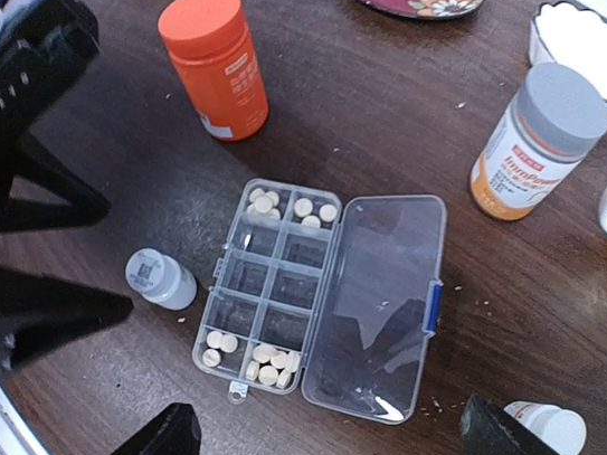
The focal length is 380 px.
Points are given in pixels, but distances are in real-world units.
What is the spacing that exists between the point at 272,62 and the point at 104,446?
334 millimetres

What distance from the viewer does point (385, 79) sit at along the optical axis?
0.296 metres

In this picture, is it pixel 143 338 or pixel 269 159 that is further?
pixel 269 159

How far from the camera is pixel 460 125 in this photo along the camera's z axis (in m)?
0.274

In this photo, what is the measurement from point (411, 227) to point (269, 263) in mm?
87

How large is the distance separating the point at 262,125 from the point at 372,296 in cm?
15.7

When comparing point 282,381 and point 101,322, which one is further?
point 282,381

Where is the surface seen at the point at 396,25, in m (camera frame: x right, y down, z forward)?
(0.087, -0.195, 0.322)

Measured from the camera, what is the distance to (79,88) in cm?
33.0

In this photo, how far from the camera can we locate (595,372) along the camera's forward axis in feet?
0.642

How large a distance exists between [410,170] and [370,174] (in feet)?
0.098

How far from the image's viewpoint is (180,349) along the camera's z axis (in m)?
0.231

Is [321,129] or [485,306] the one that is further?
[321,129]

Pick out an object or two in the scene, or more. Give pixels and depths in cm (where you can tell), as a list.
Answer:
- grey-capped bottle (537, 135): 16.1 cm
- orange bottle (216, 60): 20.5 cm
- clear pill box (265, 291)

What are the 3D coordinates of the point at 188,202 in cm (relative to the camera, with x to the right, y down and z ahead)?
(-8.4, -1.8, 26.9)

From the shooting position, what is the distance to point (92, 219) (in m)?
0.194

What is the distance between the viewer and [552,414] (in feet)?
0.484

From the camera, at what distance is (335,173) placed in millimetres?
267
